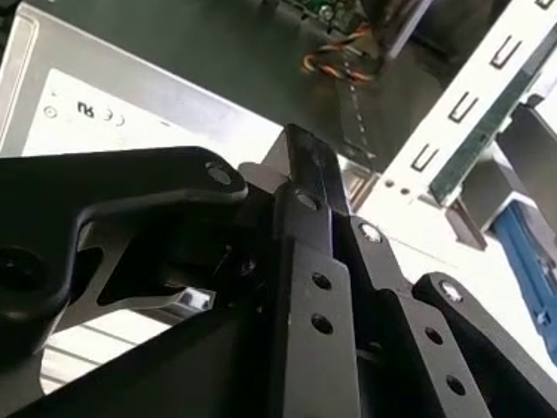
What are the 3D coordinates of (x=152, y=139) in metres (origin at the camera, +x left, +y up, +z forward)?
(0.048, 0.027, 0.222)

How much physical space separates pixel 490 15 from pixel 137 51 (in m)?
0.12

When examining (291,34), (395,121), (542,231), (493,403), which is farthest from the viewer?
(542,231)

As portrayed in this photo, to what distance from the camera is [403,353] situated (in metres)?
0.09

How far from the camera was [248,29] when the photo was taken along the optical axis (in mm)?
288

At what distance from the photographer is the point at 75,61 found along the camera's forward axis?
204 millimetres

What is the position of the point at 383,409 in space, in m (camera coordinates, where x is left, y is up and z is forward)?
(-0.015, -0.028, 0.083)

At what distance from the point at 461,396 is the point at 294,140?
0.263ft

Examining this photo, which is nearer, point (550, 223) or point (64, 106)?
point (64, 106)

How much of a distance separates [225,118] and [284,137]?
0.07m

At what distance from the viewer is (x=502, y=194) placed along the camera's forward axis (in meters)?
0.37

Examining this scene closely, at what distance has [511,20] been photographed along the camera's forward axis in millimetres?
178

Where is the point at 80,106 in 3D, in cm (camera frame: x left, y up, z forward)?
(7.3, 3.8, 21.4)

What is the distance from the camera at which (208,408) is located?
0.07 metres

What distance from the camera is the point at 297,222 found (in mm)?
108

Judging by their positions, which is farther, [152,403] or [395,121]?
[395,121]

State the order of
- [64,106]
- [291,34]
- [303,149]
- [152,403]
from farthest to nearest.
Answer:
1. [291,34]
2. [64,106]
3. [303,149]
4. [152,403]

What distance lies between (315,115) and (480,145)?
0.11m

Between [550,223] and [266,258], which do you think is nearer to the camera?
[266,258]

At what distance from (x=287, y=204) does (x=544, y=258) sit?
0.27 meters

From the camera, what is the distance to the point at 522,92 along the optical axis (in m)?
0.29

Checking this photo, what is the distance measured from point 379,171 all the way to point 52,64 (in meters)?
0.12

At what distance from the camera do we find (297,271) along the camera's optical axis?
0.09m
